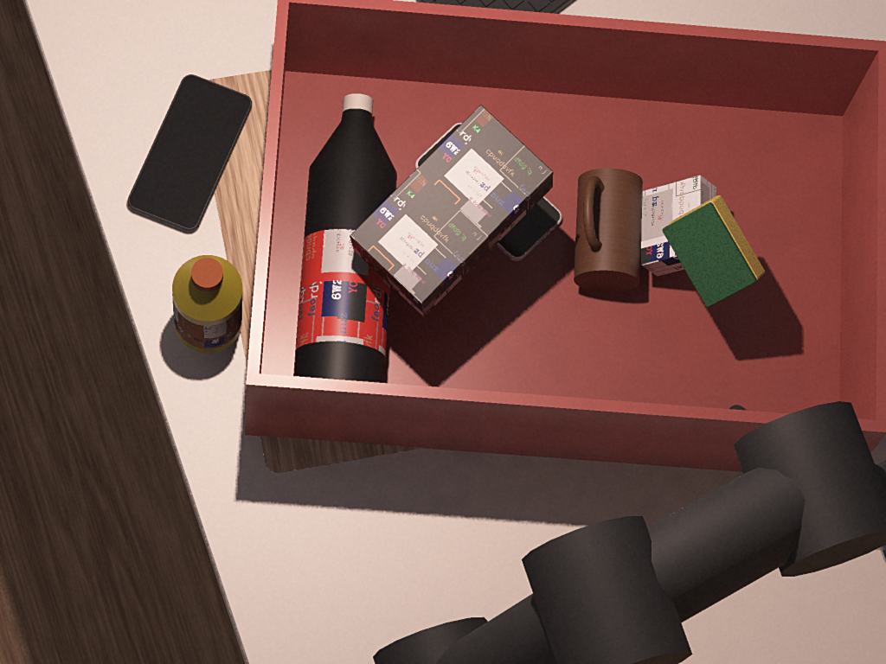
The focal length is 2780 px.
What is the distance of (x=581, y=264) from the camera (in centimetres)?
275.5

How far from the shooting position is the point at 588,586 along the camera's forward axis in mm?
2259

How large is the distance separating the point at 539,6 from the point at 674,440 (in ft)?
1.653

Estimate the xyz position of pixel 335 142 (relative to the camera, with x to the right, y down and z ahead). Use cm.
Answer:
(-10.7, -18.8, 275.3)

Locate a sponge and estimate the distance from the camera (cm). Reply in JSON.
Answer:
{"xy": [713, 251], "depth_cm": 268.1}

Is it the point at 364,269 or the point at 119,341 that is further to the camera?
the point at 119,341

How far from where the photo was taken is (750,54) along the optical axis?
2747mm

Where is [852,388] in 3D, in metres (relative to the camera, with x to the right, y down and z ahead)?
(0.401, 0.055, 2.722)

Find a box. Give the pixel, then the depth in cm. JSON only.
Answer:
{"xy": [452, 210], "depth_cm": 264.2}

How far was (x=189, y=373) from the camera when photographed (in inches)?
108.04

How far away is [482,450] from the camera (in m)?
2.732

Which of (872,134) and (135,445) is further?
(135,445)

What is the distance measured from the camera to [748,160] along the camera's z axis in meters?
2.856

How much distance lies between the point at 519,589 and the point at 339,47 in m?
0.570

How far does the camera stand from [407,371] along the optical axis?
2.759 meters

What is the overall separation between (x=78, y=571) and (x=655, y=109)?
3.816ft

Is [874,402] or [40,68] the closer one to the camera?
[874,402]

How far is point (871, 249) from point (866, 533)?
438 mm

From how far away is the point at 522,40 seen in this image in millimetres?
2745
